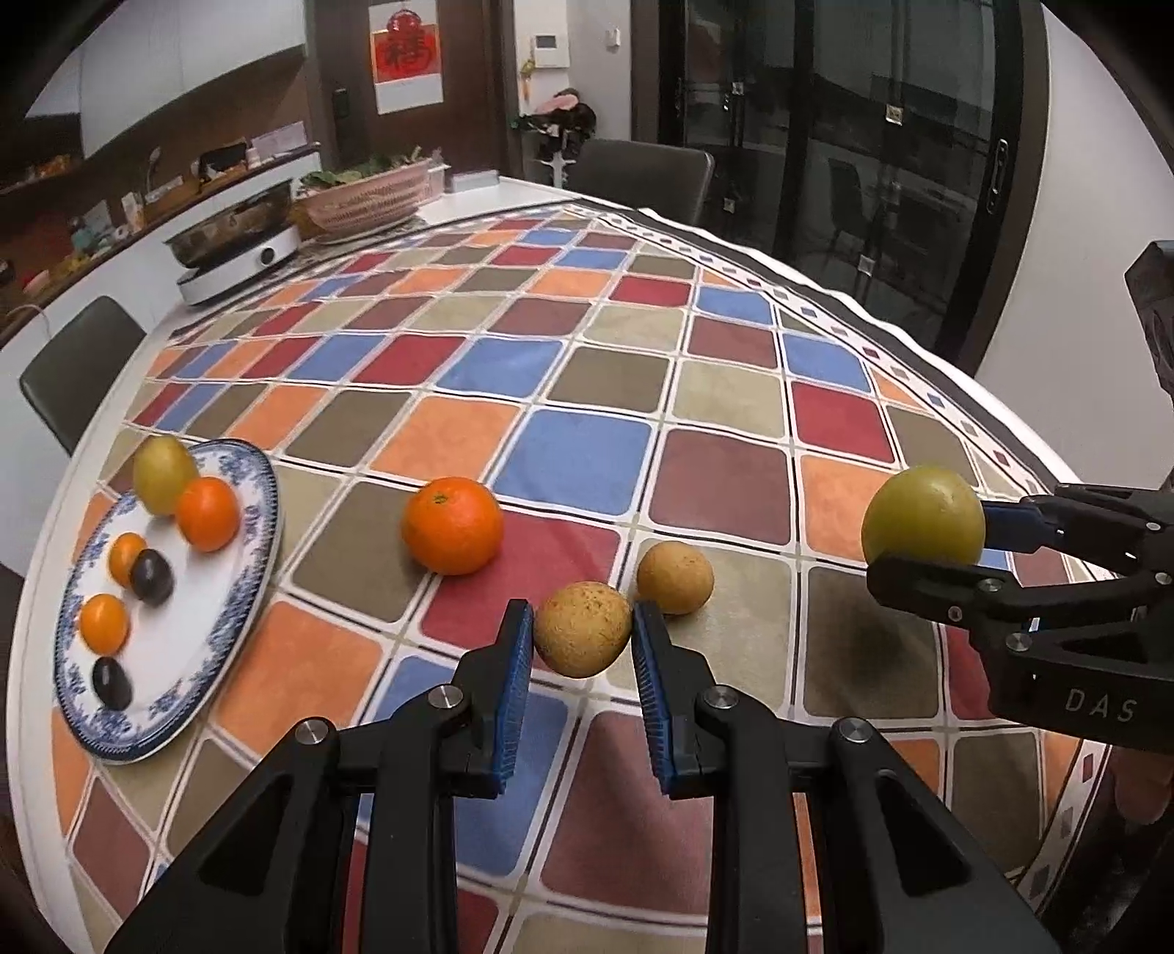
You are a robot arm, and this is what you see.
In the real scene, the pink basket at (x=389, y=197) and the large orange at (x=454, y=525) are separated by 0.672m, point to point.
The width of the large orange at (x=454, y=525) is 0.039m.
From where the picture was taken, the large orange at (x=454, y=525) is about 0.163m away.
